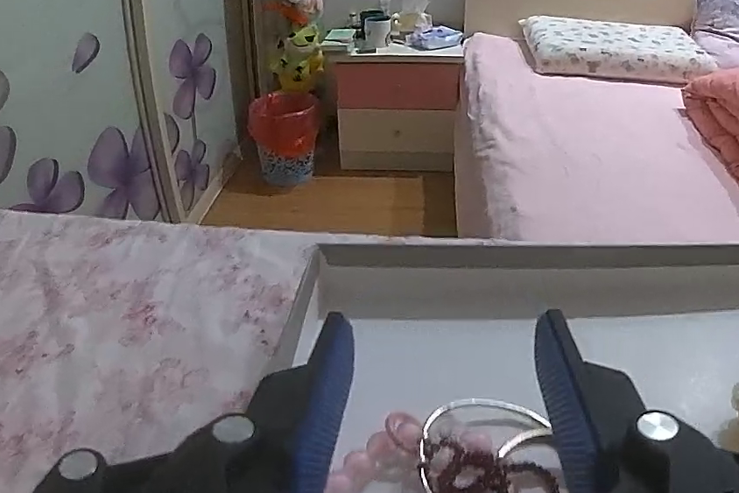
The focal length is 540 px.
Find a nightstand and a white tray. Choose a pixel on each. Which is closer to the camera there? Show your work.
Nightstand: pixel (396, 96), depth ≈ 187.5 cm
White tray: pixel (439, 318), depth ≈ 28.9 cm
Comparison: 28.9 < 187.5
Answer: white tray
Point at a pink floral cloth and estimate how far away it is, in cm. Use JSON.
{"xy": [26, 337], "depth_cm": 24.3}
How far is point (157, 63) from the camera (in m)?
1.342
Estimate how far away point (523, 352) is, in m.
0.269
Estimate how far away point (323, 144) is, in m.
2.074
